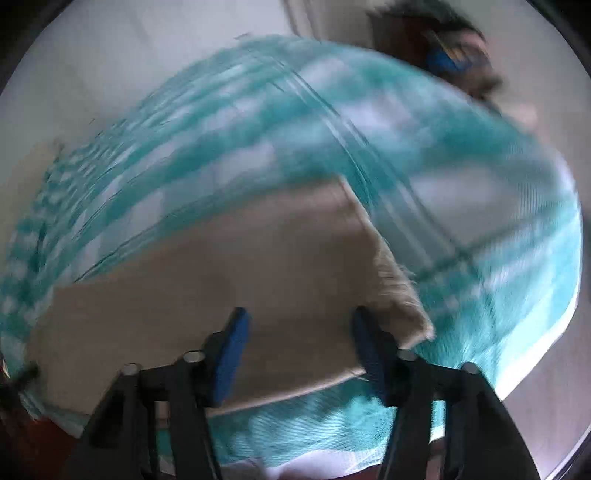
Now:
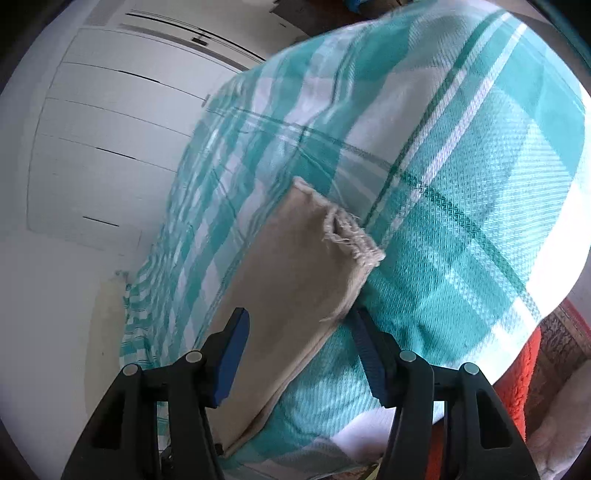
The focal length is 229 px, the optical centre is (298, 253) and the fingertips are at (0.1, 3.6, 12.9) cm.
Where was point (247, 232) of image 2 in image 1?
[225, 184]
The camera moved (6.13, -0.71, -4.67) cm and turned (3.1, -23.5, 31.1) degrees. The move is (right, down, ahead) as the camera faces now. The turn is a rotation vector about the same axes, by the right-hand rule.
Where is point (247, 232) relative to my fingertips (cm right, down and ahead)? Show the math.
Match in image 1: (225, 184)
Lens distortion: too large to triangulate
Depth by eye ≈ 29.1 cm
Right of the camera ≈ -6.6 cm
Down from the camera ≈ -2.8 cm
From the fingertips = (right, down, depth) - fingertips = (-6.6, -2.8, 29.1) - (0.1, 3.6, 12.9) = (-6.7, -6.4, 16.2) cm
If I closed now, would that point be between the fingertips? no
